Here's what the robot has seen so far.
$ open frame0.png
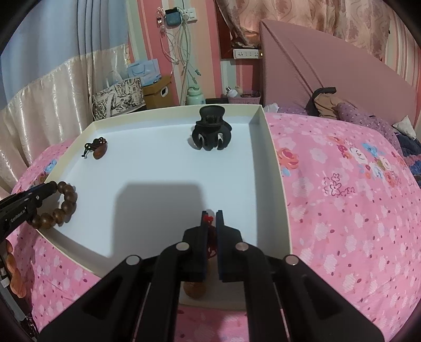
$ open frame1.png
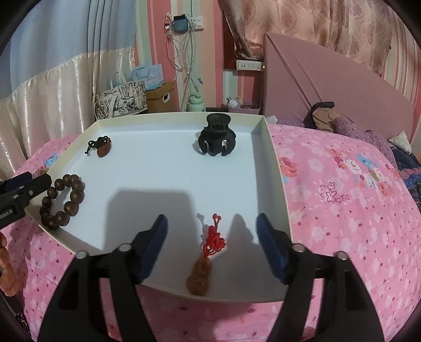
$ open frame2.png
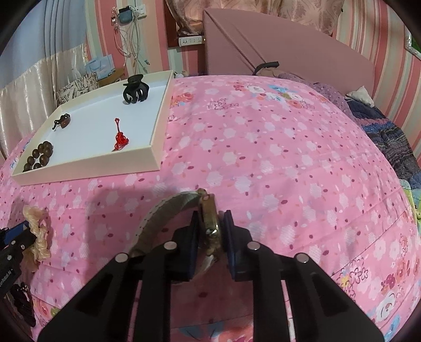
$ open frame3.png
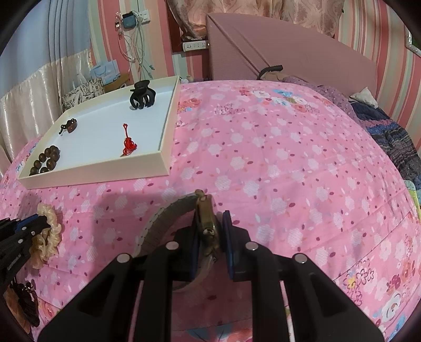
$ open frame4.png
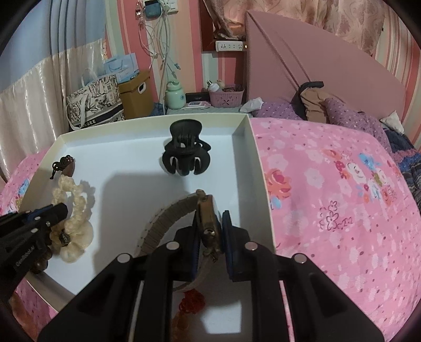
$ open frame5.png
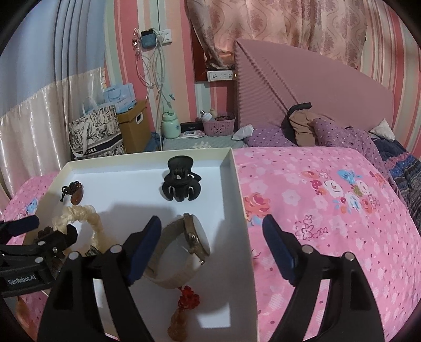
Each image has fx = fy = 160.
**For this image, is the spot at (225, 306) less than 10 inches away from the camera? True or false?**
True

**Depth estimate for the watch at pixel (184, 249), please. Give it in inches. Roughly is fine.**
6

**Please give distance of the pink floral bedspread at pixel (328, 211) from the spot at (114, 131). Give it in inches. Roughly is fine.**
30

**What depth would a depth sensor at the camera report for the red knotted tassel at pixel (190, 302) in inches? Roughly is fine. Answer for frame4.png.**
3

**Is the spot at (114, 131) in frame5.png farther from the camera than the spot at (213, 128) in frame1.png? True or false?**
True

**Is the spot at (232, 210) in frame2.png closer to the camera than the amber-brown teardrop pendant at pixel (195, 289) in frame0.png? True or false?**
False

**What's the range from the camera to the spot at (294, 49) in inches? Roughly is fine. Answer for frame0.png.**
24

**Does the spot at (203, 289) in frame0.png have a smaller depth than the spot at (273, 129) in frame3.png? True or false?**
True

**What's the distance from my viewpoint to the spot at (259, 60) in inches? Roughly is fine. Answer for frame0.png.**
30

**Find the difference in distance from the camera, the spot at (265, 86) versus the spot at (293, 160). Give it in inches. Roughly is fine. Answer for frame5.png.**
21

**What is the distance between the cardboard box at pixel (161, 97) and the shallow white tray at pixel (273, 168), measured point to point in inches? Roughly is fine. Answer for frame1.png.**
31

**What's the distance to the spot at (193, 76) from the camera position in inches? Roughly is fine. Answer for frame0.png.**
34

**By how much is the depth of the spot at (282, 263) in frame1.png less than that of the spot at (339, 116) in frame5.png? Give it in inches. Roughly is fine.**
32

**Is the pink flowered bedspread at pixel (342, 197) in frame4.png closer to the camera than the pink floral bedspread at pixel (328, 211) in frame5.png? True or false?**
True

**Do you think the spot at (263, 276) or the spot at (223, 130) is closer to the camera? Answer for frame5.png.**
spot at (263, 276)

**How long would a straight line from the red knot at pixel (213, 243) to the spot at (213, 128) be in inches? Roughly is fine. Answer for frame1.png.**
5

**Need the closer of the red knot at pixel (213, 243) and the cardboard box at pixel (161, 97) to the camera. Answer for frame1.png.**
red knot

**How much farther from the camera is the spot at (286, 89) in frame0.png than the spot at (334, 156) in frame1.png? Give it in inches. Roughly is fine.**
22

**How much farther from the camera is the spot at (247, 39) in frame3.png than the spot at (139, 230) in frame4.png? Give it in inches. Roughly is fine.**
23

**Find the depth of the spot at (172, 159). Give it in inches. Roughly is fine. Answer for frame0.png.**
8

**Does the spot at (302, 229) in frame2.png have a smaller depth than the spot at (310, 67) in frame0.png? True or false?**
True

